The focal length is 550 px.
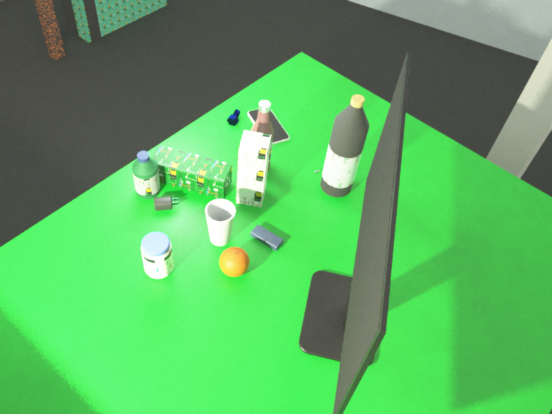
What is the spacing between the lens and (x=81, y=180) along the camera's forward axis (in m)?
2.496

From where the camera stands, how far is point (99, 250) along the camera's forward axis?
1337 millimetres

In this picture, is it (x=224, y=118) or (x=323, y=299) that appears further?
(x=224, y=118)

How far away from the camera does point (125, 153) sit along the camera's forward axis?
8.605ft

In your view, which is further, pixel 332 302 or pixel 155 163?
pixel 155 163

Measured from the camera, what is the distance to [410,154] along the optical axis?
1.640 m

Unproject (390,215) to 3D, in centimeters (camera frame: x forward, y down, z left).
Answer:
(81.4, 1.3, -16.8)

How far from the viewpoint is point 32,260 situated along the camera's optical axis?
1.305 metres

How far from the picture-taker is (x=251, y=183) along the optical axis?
139.7 centimetres

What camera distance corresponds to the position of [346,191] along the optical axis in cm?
150.0

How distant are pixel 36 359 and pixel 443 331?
0.899m

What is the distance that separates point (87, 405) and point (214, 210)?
20.08 inches

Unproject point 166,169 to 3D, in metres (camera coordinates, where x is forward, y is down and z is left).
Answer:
(1.440, -0.098, 0.285)

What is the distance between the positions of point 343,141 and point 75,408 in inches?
32.93

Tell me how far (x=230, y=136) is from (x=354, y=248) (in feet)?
1.661

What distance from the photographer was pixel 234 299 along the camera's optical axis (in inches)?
50.59

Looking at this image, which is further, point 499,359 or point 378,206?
point 499,359
